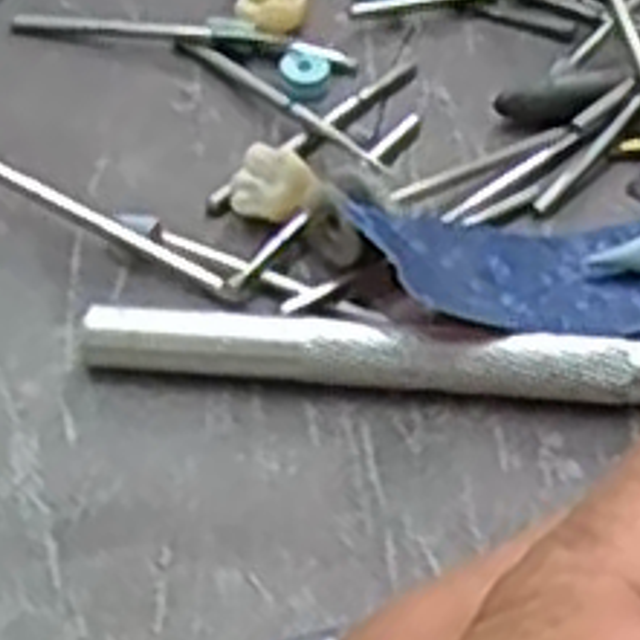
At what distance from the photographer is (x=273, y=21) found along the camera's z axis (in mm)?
240

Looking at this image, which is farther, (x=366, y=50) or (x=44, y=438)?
(x=366, y=50)

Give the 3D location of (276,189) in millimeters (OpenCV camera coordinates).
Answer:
(-6, -17, 214)

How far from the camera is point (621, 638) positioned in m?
0.103

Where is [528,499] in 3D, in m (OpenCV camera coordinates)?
(0.025, 0.021, 0.193)

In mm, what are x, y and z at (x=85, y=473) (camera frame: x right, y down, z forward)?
(-28, 18, 192)

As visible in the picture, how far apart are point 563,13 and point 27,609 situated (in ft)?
0.416

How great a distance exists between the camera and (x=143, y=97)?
0.234m

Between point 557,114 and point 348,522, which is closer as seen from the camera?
point 348,522

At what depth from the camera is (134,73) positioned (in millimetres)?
237

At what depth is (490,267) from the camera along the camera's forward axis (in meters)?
0.206

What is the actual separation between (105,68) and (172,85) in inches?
0.41

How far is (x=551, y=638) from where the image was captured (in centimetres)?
10.3

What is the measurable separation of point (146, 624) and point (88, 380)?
0.034 meters

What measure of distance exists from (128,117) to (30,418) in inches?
2.13

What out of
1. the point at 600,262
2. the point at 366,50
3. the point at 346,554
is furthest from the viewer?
the point at 366,50

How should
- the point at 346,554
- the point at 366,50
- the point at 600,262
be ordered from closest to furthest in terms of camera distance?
1. the point at 346,554
2. the point at 600,262
3. the point at 366,50

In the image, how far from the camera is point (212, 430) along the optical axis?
19.7 cm

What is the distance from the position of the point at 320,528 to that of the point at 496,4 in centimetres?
9.9

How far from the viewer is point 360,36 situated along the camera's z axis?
24.4 cm

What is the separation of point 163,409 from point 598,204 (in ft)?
0.227

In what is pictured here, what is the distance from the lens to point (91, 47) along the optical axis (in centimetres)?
23.9
